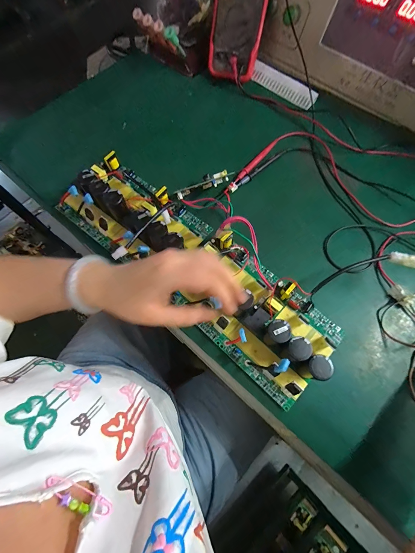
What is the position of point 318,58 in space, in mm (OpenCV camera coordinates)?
(212, -418, 481)

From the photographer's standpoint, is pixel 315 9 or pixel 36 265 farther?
pixel 315 9

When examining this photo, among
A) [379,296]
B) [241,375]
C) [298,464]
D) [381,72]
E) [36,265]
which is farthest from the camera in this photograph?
[298,464]

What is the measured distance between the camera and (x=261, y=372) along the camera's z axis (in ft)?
1.143

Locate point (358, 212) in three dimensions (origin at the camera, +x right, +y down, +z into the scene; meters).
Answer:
(0.263, -0.113, 0.439)

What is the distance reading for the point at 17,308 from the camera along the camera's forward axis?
29.2cm

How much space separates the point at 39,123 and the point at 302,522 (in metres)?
1.170

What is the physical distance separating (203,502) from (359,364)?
358mm

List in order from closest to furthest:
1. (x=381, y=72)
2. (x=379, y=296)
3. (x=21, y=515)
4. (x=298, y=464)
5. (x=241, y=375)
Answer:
(x=21, y=515) < (x=241, y=375) < (x=379, y=296) < (x=381, y=72) < (x=298, y=464)

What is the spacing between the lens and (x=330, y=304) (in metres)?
0.390

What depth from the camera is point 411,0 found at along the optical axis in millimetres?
371

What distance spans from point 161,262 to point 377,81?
1.751 ft

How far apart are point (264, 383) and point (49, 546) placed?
0.840 ft

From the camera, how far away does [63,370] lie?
271 millimetres

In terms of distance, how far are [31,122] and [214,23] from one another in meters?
0.420

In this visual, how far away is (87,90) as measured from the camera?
560 millimetres

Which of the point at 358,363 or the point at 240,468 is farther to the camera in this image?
the point at 240,468

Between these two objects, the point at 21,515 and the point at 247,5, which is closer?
the point at 21,515

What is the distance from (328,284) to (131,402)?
330 millimetres

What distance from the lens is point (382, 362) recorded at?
0.352 metres

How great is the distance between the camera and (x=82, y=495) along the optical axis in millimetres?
210

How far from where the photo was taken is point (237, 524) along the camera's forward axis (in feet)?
2.531

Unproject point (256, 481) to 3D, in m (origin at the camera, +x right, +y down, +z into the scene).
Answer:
(0.175, 0.734, 0.898)
